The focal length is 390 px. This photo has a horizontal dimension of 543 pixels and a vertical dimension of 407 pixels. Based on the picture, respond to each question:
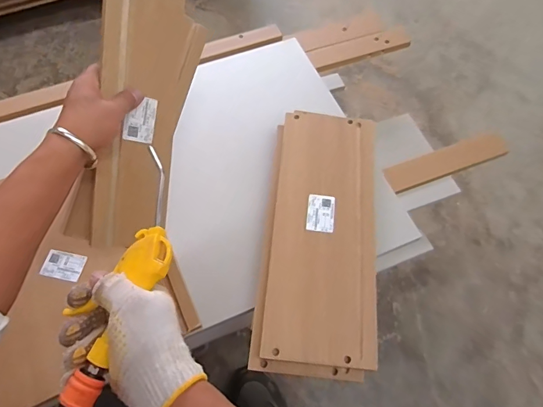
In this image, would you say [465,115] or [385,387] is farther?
[465,115]

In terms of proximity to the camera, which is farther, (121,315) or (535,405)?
(535,405)

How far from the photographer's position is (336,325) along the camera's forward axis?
514 millimetres

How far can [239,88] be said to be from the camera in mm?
788

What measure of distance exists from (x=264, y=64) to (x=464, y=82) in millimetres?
705

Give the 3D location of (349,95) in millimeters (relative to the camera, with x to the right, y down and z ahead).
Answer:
(230, -322, 1156)

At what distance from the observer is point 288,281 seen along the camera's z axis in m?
0.54

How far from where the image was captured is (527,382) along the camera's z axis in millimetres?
845

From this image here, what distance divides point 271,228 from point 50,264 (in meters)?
0.33

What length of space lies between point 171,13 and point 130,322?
42.1cm

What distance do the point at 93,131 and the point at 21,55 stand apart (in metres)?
1.02

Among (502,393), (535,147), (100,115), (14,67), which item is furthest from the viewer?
(14,67)

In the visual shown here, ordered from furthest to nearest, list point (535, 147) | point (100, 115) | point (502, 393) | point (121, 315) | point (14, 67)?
point (14, 67) > point (535, 147) > point (502, 393) > point (100, 115) > point (121, 315)

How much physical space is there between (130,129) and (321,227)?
299 mm

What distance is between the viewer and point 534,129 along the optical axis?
111.6 centimetres

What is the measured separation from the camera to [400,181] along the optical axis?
0.69m

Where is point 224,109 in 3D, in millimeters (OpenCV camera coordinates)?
(-94, -187, 770)

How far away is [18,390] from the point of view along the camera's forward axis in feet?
1.70

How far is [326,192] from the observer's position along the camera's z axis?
0.60 metres

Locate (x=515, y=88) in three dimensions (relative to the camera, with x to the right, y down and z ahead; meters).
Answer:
(0.760, -0.357, 1.211)

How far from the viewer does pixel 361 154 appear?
63.8 cm

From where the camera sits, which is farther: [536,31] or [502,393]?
[536,31]

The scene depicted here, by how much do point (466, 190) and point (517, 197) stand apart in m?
0.13
